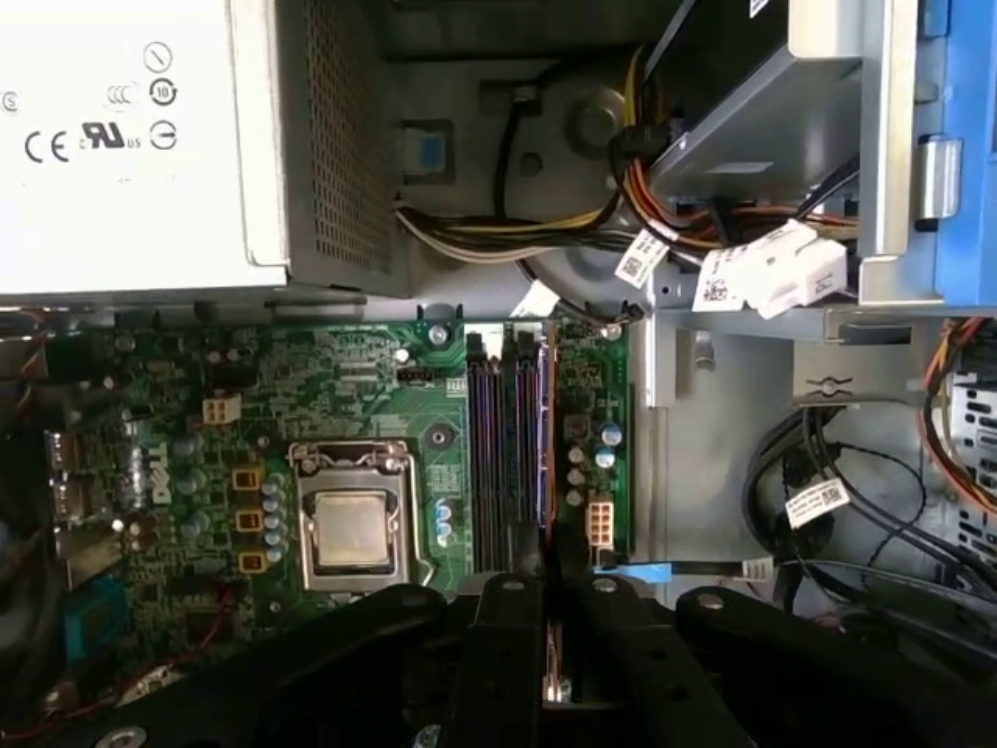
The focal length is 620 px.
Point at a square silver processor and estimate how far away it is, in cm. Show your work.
Pixel: (351, 518)
Endpoints: (349, 492), (351, 567)
Span in pixels = √((351 - 349)² + (567 - 492)²) = 75 px
Real span ≈ 3.3 cm
Distance = focal length · real span / span in pixels = 620 · 3.3 / 75 = 27.3 cm
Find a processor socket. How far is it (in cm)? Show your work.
Pixel: (359, 486)
Endpoints: (299, 521), (416, 508)
Span in pixels = √((416 - 299)² + (521 - 508)²) = 118 px
Real span ≈ 5.0 cm
Distance = focal length · real span / span in pixels = 620 · 5.0 / 118 = 26.3 cm
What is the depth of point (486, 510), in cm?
26.2
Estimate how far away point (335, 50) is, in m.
0.153
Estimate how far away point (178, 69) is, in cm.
11.0
